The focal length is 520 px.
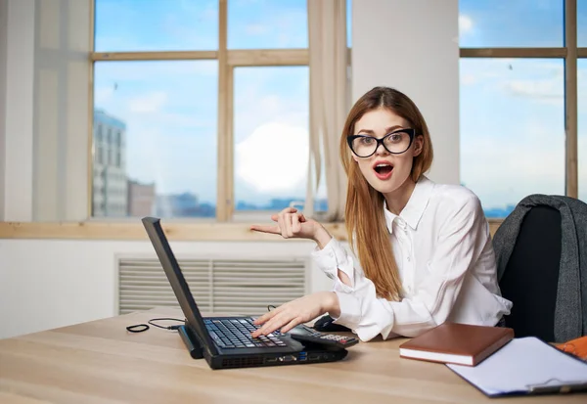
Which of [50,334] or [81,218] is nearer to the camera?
[50,334]

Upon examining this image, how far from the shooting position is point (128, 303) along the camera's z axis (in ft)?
9.60

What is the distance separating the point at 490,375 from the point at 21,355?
0.87m

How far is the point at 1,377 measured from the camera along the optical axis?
0.87 meters

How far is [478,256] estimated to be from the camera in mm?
1466

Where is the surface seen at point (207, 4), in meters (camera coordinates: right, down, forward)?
(-0.54, -1.25, 3.28)

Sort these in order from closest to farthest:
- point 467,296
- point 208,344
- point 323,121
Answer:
point 208,344, point 467,296, point 323,121

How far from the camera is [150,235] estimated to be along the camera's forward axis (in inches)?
40.3

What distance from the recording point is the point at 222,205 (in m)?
3.13

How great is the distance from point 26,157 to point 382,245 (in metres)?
2.43

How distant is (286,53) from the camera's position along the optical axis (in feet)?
10.3

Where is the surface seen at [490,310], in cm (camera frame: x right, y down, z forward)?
(55, 30, 144)

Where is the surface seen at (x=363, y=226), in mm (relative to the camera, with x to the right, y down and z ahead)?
(215, 75, 1588)

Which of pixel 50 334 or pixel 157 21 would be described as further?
pixel 157 21

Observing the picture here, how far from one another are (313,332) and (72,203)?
103 inches

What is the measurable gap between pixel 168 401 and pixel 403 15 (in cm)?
253

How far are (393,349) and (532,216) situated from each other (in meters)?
0.78

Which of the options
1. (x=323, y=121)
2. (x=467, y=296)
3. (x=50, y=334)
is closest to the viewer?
(x=50, y=334)

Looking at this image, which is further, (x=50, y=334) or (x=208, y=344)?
(x=50, y=334)

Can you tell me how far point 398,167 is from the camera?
1.46m

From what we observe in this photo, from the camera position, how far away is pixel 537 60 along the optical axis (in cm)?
316

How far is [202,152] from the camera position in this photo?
10.6 feet

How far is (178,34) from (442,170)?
185cm
